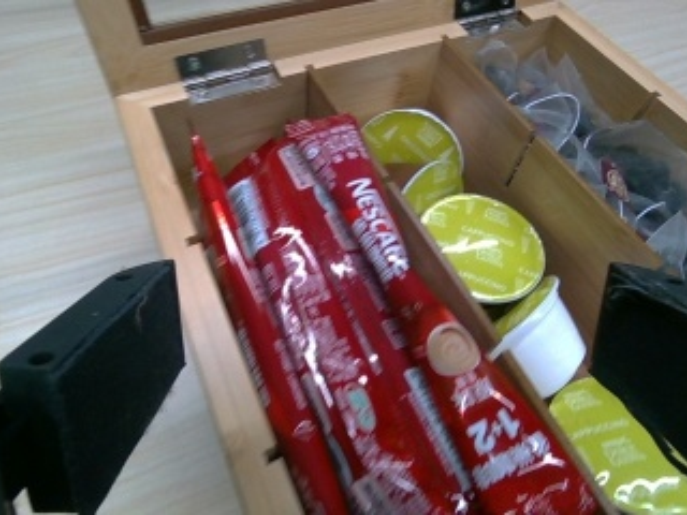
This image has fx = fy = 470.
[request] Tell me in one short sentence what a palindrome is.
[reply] A palindrome is a word or phrase that reads the same forwards and backwards.
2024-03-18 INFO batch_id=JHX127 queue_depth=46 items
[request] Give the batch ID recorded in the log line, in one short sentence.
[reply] The batch ID is JHX127.
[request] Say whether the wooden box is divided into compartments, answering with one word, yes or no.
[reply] Yes
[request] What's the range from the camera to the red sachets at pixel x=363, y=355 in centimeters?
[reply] 13.1 cm
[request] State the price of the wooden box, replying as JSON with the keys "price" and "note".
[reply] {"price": null, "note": "can't tell from the photo"}
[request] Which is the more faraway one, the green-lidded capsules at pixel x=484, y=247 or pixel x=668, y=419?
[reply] the green-lidded capsules at pixel x=484, y=247
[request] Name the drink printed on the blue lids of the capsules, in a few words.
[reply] The lids are green; they say cappuccino.
